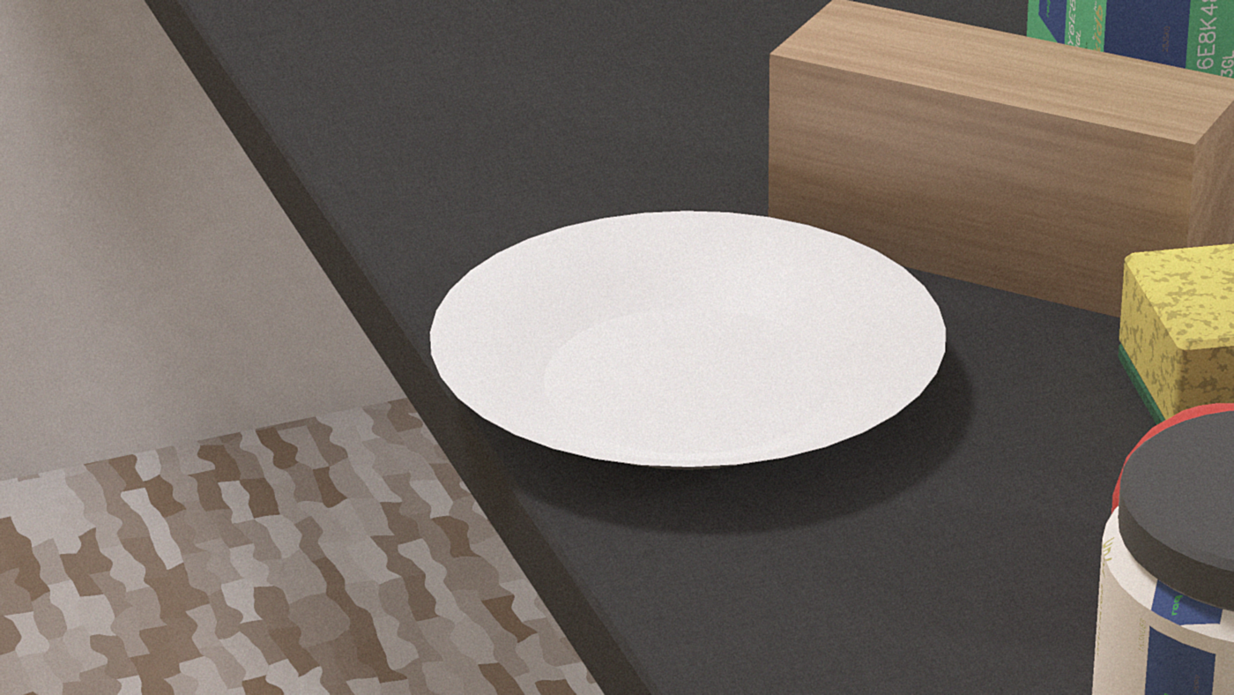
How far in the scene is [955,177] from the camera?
119.2cm

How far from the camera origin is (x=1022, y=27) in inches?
54.80

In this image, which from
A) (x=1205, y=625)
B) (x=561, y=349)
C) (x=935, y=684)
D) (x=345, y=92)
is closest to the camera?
(x=1205, y=625)

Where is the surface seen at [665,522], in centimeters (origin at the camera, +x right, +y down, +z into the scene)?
(1.5, 5.4, 107.7)

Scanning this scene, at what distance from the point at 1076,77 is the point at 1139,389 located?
0.12 meters

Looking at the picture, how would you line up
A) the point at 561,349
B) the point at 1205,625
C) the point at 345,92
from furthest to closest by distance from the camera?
the point at 345,92
the point at 561,349
the point at 1205,625

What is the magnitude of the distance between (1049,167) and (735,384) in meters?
0.13

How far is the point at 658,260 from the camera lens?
1198mm

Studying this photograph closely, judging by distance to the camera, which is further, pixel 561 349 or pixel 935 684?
pixel 561 349

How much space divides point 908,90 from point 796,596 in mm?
223

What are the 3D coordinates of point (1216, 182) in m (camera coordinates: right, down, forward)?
(0.203, -0.056, 1.174)

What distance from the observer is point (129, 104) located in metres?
2.29

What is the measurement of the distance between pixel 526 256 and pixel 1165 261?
0.22 meters

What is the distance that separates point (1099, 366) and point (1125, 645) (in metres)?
0.29

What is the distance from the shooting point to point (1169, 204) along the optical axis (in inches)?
45.50

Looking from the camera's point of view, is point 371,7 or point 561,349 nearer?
point 561,349

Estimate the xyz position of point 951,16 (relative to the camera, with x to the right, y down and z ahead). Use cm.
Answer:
(13.6, -13.4, 140.3)

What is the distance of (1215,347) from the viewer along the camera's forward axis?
109.1cm

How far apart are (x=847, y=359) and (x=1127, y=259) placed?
0.10 metres

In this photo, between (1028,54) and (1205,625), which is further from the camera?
(1028,54)

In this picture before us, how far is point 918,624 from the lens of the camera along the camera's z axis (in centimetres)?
102.7

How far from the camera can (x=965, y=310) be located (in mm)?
1191

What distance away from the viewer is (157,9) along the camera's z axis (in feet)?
4.83
